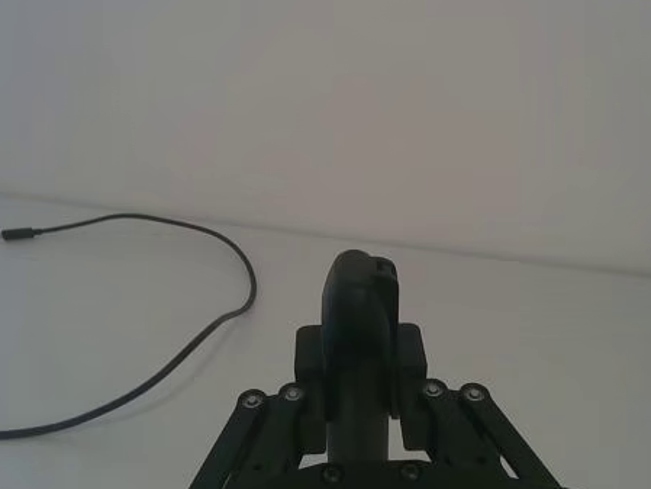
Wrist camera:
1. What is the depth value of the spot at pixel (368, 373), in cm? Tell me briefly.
The camera is separated from the spot at pixel (368, 373) by 15.1 centimeters.
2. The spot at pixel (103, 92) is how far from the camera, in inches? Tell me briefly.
The depth of the spot at pixel (103, 92) is 20.2 inches.
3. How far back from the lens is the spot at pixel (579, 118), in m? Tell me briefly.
Seen from the camera, the spot at pixel (579, 118) lies at a depth of 0.453 meters.
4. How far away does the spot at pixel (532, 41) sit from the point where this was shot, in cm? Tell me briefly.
The range from the camera to the spot at pixel (532, 41) is 43.1 centimeters.
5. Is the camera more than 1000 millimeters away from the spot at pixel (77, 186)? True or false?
false
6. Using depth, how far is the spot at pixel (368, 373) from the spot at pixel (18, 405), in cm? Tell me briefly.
From the spot at pixel (368, 373) to the spot at pixel (18, 405) it is 28.2 centimeters.
